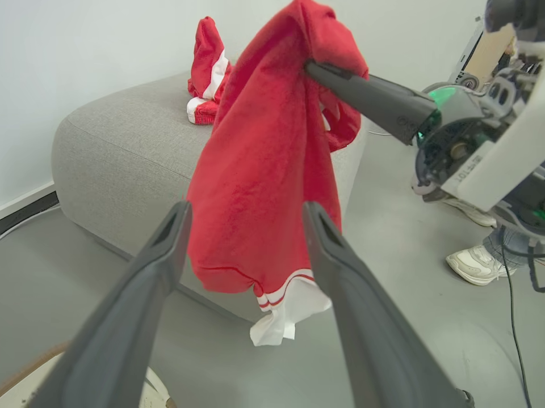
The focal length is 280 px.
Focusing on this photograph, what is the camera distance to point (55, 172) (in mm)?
492

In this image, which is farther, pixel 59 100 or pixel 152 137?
pixel 59 100

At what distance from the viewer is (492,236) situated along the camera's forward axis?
0.864 m

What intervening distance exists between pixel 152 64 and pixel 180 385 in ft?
2.650

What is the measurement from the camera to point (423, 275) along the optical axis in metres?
0.859

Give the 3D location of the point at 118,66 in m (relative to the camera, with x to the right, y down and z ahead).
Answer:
(-0.400, -0.363, 0.665)

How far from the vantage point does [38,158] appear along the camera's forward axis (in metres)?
0.597

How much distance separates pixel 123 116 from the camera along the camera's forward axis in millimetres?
483

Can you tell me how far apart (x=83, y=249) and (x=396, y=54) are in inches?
64.28

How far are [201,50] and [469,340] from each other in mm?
880

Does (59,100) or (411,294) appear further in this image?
(411,294)

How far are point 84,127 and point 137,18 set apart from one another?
378mm

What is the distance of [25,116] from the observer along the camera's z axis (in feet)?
1.760

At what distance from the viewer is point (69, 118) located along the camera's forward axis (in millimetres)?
472

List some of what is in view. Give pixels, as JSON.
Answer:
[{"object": "hanging garment", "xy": [260, 170]}]

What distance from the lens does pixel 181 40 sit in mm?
820

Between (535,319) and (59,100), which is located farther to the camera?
(535,319)

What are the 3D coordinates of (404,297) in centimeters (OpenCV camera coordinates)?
(34.3, 24.5, 77.5)
